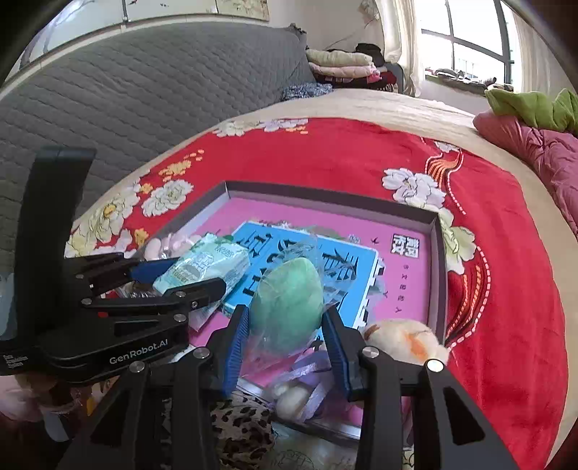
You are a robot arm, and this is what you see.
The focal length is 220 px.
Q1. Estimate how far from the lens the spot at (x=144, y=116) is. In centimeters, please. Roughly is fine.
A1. 51

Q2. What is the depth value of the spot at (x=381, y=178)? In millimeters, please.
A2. 306

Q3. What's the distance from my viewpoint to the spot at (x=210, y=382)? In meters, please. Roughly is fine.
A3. 0.06

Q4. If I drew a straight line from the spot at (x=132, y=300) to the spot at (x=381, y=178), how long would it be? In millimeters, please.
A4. 341

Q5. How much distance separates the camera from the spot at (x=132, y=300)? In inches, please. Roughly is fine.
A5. 4

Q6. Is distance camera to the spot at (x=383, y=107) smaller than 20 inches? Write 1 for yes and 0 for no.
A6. 0

